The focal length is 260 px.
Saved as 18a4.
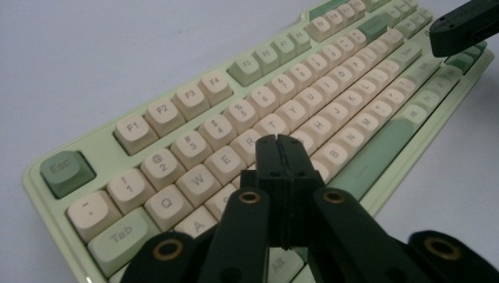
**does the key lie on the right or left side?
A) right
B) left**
B

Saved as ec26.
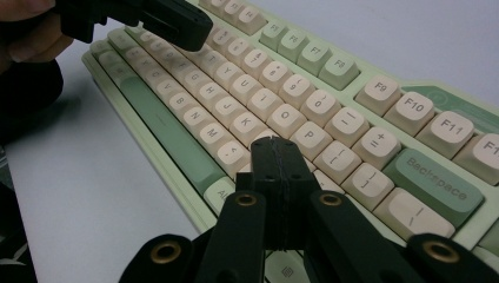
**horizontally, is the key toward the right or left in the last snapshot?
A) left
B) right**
B

